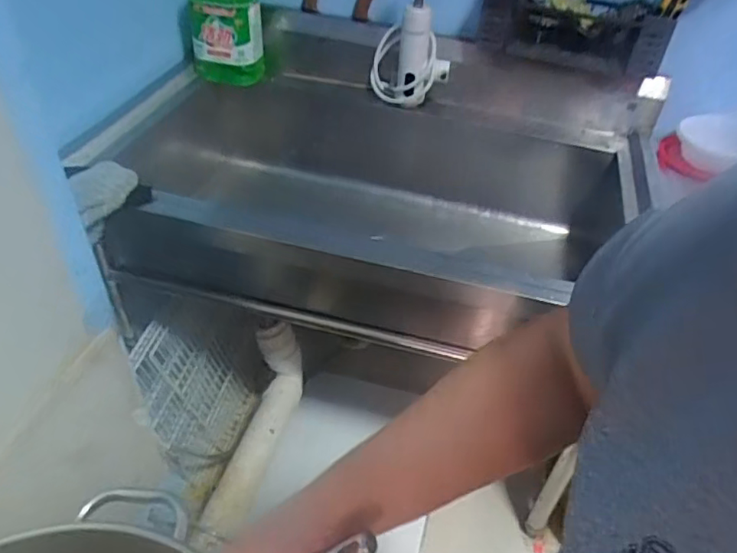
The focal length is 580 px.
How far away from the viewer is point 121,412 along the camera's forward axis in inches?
34.36

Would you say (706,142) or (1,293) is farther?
(706,142)

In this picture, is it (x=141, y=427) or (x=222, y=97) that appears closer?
(x=141, y=427)

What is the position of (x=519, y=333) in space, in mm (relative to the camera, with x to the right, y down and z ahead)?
(103, 39, 386)

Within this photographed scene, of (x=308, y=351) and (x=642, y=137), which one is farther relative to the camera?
(x=308, y=351)

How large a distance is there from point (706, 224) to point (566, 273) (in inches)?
10.98

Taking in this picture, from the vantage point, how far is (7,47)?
113.6cm

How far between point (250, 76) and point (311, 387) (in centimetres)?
77.4

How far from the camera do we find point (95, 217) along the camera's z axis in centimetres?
84.0

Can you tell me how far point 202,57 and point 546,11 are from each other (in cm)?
66.3

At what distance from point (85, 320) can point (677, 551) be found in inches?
28.22

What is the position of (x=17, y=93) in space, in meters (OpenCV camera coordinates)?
(-0.325, -0.171, 0.557)

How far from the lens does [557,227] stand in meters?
1.24

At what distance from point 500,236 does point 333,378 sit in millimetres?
630

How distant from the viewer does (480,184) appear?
1.23m

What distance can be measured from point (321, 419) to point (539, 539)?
56.7 centimetres

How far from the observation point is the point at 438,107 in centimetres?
117.4

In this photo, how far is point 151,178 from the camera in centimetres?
128.8

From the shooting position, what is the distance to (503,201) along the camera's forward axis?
48.82 inches

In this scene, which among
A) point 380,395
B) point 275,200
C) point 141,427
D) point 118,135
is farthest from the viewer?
point 380,395

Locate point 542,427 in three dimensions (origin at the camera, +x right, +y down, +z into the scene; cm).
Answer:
(11.6, 10.0, 37.9)

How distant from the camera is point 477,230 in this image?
4.073 ft

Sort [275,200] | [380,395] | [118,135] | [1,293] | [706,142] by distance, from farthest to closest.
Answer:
1. [380,395]
2. [275,200]
3. [118,135]
4. [706,142]
5. [1,293]
